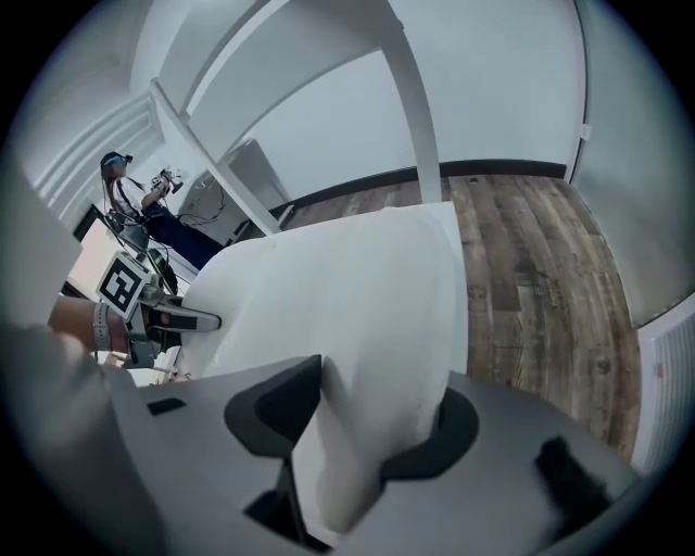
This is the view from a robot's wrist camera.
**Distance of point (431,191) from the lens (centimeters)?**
18.5 centimeters

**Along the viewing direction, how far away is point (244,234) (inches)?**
74.1 inches

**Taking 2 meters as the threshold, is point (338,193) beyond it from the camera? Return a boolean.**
False

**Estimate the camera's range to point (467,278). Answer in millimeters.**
541 millimeters

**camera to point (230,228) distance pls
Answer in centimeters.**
184.2 centimeters

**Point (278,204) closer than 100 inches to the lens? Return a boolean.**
True

